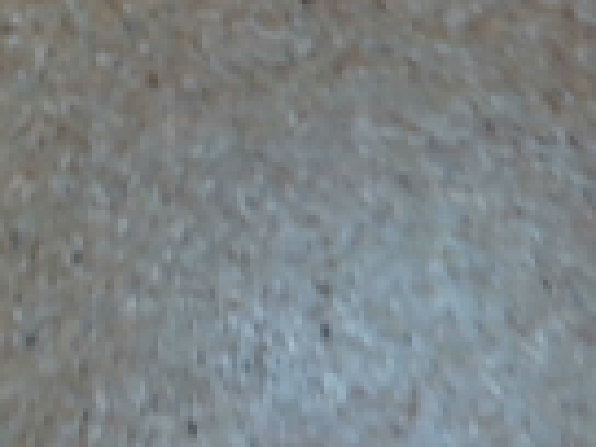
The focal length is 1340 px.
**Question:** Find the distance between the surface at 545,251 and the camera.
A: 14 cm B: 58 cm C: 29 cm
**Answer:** A

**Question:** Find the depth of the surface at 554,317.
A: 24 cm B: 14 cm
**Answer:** B

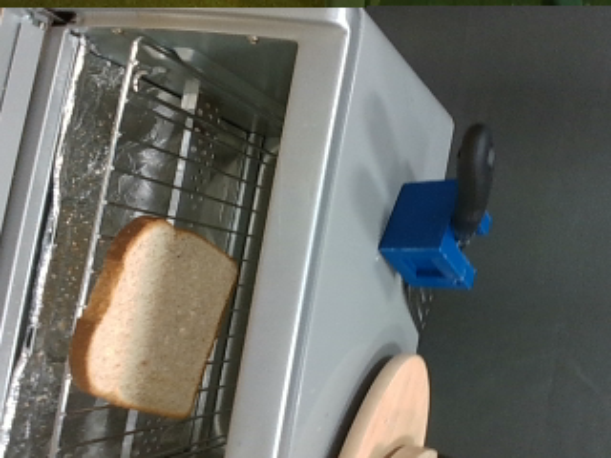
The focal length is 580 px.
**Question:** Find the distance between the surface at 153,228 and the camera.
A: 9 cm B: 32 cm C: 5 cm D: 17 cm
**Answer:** B

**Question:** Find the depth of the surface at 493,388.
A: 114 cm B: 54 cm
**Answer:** B

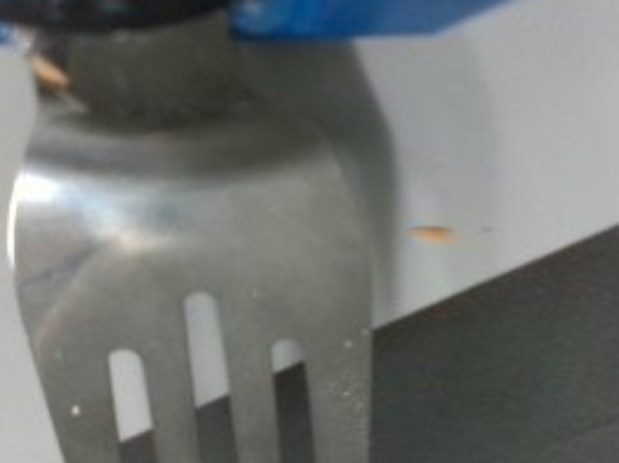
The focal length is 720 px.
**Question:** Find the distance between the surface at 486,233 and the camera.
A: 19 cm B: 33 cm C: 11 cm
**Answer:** C

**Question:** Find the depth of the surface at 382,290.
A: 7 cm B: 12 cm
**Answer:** B

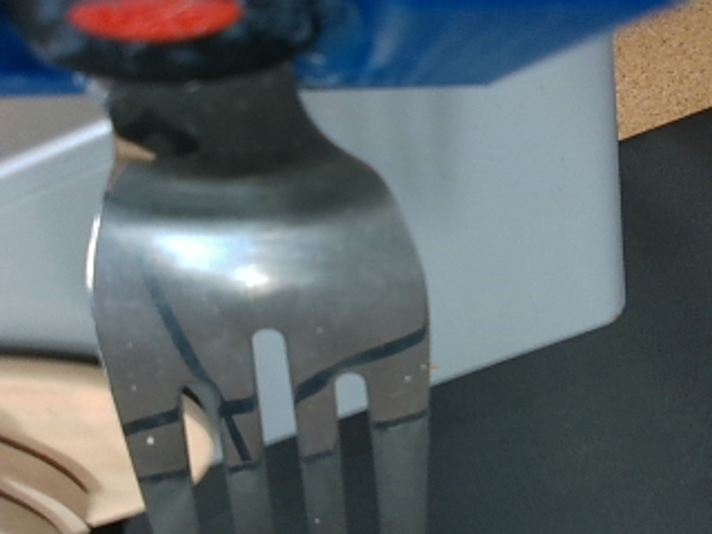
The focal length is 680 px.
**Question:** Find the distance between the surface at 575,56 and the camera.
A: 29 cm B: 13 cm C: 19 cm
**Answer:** C

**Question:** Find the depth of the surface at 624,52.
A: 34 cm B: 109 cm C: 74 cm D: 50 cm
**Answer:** D

